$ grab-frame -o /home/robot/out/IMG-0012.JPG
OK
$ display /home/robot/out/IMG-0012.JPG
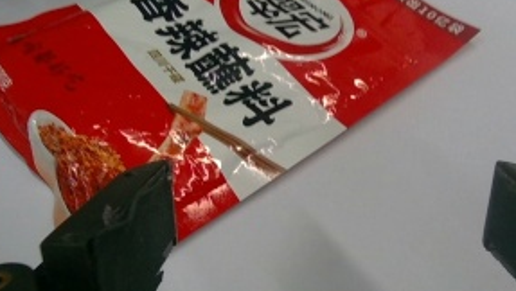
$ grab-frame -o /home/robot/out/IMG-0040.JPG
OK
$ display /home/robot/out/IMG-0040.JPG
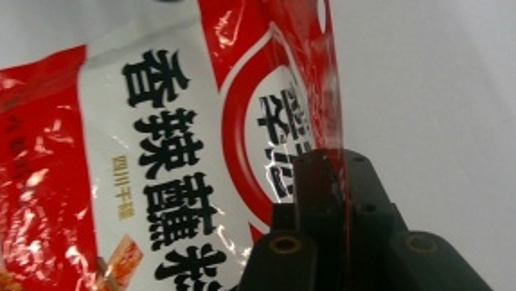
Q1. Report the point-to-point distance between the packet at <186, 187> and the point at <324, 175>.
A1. 73 mm

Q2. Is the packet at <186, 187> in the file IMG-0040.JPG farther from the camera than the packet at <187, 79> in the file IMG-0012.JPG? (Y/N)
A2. N

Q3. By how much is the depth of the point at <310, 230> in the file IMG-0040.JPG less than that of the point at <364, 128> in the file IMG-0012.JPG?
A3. 103 mm

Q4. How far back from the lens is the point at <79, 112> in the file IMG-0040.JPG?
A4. 175 mm

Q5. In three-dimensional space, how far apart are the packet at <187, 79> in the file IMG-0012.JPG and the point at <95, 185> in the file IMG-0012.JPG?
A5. 64 mm

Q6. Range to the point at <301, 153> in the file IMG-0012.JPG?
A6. 171 mm

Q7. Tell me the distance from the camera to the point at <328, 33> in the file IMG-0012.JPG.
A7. 207 mm

